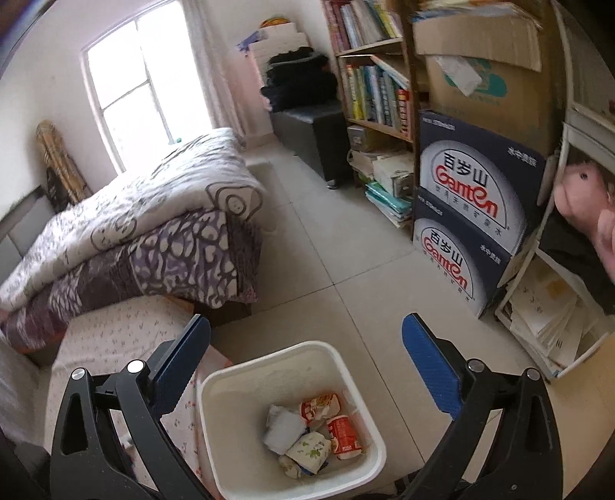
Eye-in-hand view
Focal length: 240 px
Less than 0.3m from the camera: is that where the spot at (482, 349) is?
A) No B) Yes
A) No

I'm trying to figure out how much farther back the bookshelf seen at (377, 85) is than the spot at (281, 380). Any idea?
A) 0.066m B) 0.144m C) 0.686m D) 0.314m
D) 0.314m

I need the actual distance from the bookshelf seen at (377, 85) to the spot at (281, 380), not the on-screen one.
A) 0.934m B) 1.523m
A) 0.934m

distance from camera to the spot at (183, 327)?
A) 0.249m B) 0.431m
B) 0.431m

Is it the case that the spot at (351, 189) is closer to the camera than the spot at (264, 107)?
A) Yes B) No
A) Yes

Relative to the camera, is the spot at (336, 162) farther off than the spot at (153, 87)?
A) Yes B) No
B) No

